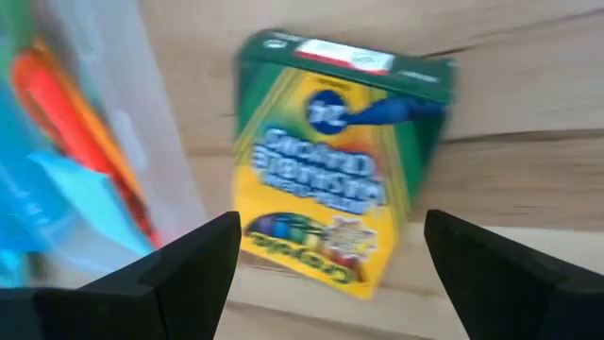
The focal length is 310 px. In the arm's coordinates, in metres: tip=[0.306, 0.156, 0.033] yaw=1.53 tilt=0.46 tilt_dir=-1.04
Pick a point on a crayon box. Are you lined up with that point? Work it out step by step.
Crayon box: pixel (341, 155)
Going straight down, the gripper lands at: (345, 206)
Gap right in the picture ≈ -0.004 m
Gap up in the picture ≈ 0.020 m
Picture right, in the arm's axes = (cos(yaw), sin(yaw)) = (cos(1.53), sin(1.53)) = (0.041, 0.999)
Picture up, in the arm's axes = (-sin(yaw), cos(yaw)) = (-0.999, 0.041)
Move = gap right × picture right + gap up × picture up = -0.004 × (0.041, 0.999) + 0.020 × (-0.999, 0.041) = (-0.020, -0.003) m
Goal = tip + move = (0.306, 0.156) + (-0.020, -0.003) = (0.286, 0.153) m
Length of the move = √((-0.020)² + (-0.003)²) = 0.02022 m
Lined up (within 0.02 m)? 0.02022 ≥ 0.02, so no
